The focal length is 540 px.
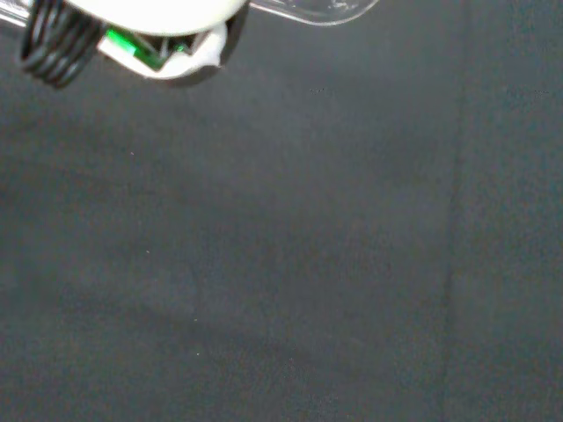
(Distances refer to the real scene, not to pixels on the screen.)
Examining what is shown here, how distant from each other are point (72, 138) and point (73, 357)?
110mm

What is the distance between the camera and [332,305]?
0.848ft

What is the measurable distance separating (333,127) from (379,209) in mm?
55

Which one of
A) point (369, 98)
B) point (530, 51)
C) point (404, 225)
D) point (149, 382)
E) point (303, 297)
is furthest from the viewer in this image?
point (530, 51)

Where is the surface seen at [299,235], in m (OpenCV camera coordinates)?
(0.008, 0.012, 0.272)

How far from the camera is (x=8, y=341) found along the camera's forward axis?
0.23 m

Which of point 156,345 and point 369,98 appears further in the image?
point 369,98

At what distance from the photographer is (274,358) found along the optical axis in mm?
243

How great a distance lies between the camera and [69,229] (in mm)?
254

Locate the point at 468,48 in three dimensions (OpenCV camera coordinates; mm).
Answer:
(117, -104, 345)

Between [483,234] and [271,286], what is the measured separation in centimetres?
11.9

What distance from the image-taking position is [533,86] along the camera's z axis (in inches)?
13.37

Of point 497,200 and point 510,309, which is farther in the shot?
point 497,200

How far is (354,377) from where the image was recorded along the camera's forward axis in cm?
24.5

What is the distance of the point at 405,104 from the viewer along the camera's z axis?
318mm

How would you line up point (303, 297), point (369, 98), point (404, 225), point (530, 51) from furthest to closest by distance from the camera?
point (530, 51) > point (369, 98) > point (404, 225) > point (303, 297)

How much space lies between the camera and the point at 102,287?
24.5cm

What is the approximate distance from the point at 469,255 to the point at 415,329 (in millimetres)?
52

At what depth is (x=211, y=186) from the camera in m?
0.28

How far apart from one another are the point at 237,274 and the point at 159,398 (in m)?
0.06

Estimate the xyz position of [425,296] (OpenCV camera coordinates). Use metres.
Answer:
(0.070, 0.042, 0.268)

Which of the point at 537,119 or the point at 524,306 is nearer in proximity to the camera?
the point at 524,306

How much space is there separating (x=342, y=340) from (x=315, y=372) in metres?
0.02
